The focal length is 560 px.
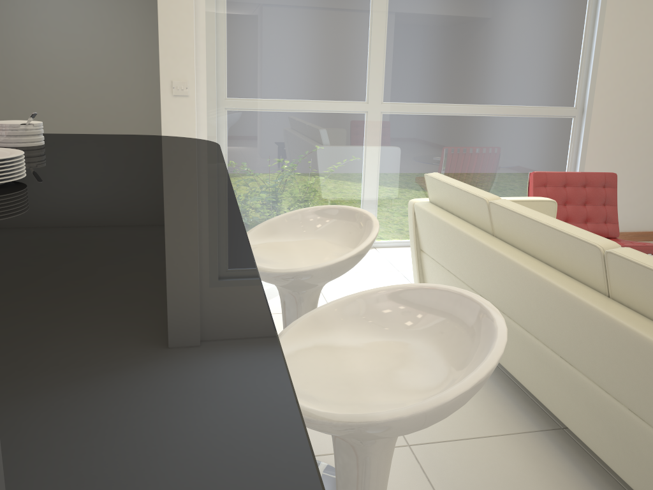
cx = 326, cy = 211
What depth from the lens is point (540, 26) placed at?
492cm

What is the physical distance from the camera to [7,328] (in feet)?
1.49

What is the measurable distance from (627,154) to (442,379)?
16.8 feet

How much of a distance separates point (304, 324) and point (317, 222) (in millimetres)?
762

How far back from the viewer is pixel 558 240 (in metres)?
2.10

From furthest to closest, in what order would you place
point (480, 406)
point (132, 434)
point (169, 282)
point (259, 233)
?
point (480, 406)
point (259, 233)
point (169, 282)
point (132, 434)

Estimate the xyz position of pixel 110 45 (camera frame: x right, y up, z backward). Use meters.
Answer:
(-3.03, 2.32, -7.90)

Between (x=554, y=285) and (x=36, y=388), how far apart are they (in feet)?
6.42

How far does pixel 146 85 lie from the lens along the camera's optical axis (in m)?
8.12

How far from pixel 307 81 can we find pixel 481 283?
2541mm

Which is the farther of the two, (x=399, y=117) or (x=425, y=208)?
(x=399, y=117)

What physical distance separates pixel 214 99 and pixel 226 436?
4.28 metres

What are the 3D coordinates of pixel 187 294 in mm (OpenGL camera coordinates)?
(-132, -79, -537)

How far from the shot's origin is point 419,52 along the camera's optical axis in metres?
4.74

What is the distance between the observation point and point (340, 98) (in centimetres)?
468

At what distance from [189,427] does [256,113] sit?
4355mm

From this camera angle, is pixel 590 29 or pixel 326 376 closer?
pixel 326 376

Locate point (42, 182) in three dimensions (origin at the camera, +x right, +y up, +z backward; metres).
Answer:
(-0.54, 0.06, -1.07)

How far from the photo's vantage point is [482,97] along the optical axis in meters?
4.95

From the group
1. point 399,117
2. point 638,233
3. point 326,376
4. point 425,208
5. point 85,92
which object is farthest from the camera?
point 85,92

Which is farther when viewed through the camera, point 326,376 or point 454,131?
point 454,131

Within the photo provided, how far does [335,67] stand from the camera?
4.61 metres

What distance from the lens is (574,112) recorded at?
5156 millimetres
